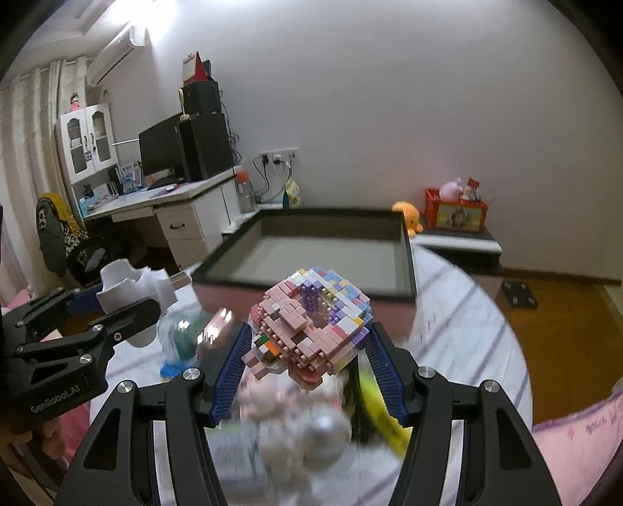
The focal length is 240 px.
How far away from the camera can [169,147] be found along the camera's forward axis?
1.25 metres

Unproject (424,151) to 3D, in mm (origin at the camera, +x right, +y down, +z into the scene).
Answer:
(635, -618, 1074)

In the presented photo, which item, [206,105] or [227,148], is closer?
[206,105]

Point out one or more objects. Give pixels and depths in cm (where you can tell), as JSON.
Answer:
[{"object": "white plastic housing", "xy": [130, 283], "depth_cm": 11.8}, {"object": "yellow bar", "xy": [379, 408]}, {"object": "silver ball", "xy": [325, 432], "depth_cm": 13.7}]

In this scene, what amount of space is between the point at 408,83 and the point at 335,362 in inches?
53.81

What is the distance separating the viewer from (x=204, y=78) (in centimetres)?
93.6

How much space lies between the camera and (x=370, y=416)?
0.16m

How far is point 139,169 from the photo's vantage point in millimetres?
1593

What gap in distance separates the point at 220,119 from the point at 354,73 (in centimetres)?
79.1

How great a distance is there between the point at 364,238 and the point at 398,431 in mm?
336

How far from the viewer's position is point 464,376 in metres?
0.18

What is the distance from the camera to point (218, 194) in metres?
1.19

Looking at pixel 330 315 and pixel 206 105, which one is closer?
pixel 330 315

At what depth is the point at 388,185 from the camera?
4.069ft

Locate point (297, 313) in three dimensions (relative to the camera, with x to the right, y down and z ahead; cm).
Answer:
(-0.4, 1.9, 9.8)

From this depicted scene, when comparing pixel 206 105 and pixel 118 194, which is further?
pixel 118 194

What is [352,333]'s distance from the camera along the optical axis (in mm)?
96

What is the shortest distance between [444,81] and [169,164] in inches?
68.42
